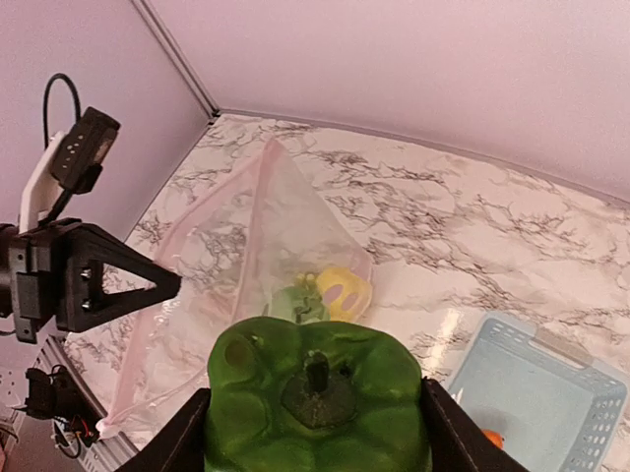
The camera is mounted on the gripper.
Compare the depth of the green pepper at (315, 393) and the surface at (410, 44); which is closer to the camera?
The green pepper at (315, 393).
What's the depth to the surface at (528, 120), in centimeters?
Around 42.6 centimeters.
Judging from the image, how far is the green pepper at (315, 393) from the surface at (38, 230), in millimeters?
Around 193 millimeters.
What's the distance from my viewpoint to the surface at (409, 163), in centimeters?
Around 56.3 centimeters.
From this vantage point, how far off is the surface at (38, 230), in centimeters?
Around 16.5 centimeters.
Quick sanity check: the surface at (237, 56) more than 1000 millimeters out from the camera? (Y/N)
N.
